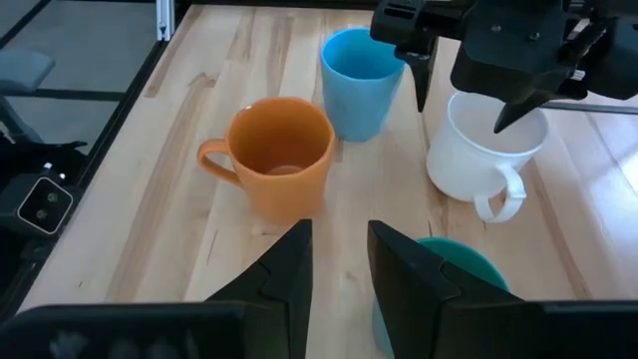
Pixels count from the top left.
With depth held fixed, what translation aligns the gripper with the teal cup seen at (460, 254)?
Right: 80 mm; down: 61 mm
Is the white mug seen at (477, 158) positioned to the left or right of the gripper in this frame?
Right
How much more forward travel do the fingers need to be level with the teal cup seen at (460, 254)?
~78 mm
The orange mug seen at (277, 144) or the blue mug seen at (362, 69): which one is nearer the fingertips?
The orange mug
How far does the hand need to go straight ahead to be even with the white mug seen at (477, 158)?
~152 mm
